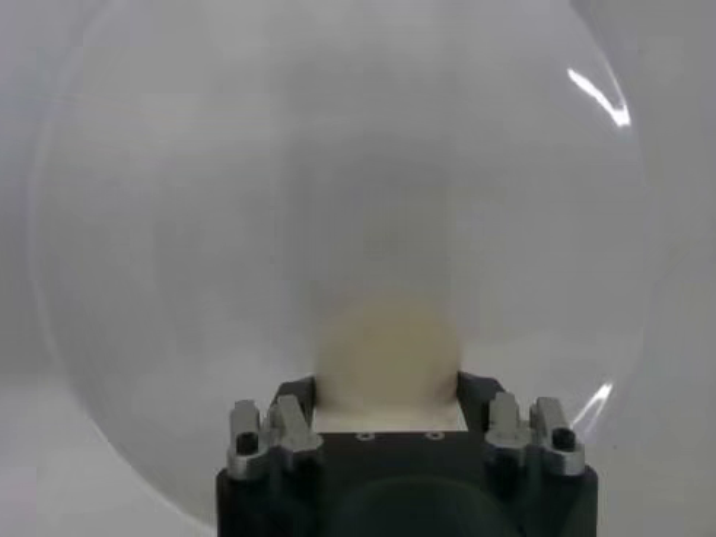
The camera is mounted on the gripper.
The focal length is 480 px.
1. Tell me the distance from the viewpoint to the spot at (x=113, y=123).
0.216 m
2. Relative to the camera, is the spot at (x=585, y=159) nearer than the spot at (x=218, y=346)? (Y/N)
N
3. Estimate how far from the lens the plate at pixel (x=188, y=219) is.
0.231 m
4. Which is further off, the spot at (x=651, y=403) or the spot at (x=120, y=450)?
the spot at (x=651, y=403)
